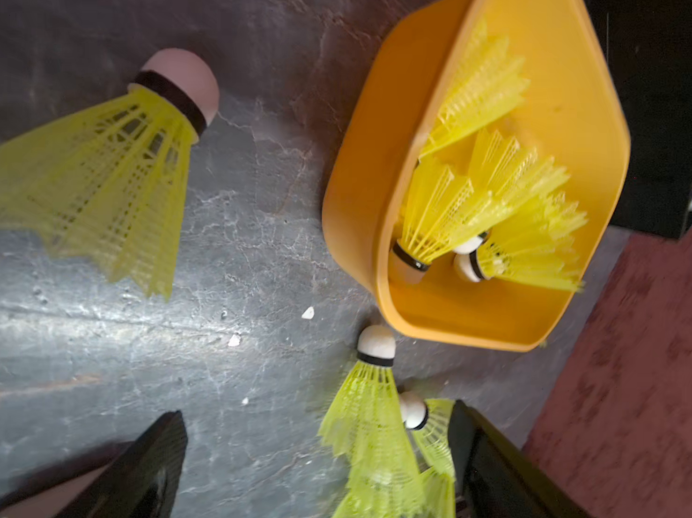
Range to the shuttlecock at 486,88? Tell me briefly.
Roughly 14.7 centimeters from the viewpoint.

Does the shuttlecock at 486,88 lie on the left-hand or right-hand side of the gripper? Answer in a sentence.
I'm going with right.

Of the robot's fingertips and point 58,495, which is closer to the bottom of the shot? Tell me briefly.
Point 58,495 is nearer the bottom of the shot than the robot's fingertips.

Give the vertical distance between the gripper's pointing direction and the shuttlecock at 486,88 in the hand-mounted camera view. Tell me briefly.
Looks like 8.4 centimeters up.

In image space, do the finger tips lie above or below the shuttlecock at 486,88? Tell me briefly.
In the photo, the finger tips are below the shuttlecock at 486,88.

